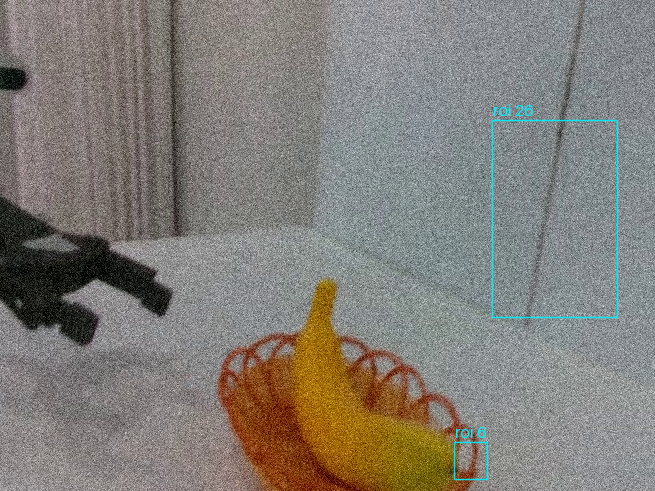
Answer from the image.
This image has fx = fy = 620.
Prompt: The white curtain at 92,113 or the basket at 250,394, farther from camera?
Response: white curtain

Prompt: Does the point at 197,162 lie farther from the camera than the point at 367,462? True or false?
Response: true

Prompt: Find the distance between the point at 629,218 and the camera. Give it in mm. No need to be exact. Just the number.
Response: 538

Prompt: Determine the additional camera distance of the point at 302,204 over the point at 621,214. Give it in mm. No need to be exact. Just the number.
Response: 721

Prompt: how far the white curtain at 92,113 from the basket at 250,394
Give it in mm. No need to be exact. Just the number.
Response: 1466

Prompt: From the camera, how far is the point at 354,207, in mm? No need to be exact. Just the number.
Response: 857

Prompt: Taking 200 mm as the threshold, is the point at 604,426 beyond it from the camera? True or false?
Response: true

